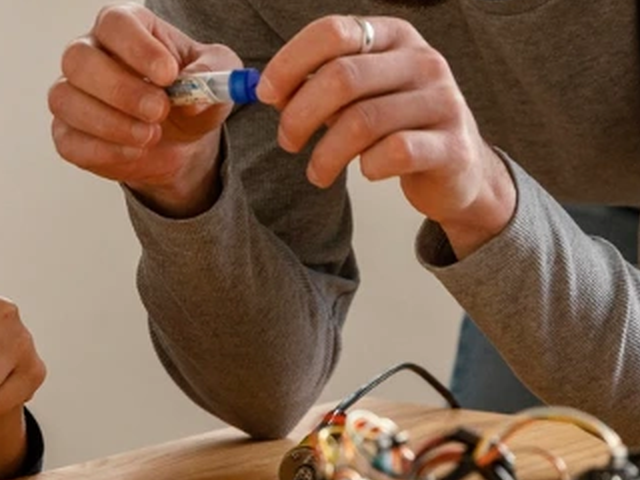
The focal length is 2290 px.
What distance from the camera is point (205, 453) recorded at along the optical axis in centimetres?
152

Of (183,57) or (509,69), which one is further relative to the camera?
(509,69)

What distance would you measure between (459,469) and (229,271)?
60cm

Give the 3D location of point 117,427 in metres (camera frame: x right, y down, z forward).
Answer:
(-0.26, 0.24, 2.92)

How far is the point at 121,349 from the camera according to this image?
9.52ft

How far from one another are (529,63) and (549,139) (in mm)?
102

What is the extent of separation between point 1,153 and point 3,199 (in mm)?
61

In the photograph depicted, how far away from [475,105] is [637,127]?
123 millimetres

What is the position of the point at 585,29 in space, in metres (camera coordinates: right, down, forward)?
(0.18, -0.15, 1.62)

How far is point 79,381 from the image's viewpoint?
2.94 metres

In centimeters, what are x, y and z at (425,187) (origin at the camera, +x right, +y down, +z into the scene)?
(6, -3, 129)

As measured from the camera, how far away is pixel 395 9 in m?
1.64

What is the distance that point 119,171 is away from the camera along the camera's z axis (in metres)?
1.41

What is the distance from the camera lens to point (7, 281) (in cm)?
300

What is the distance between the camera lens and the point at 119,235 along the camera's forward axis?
289 cm

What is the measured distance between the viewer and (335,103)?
1241 mm

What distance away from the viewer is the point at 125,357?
290 cm

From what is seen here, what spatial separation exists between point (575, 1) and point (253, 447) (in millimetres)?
378

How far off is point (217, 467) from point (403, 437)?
0.57 metres
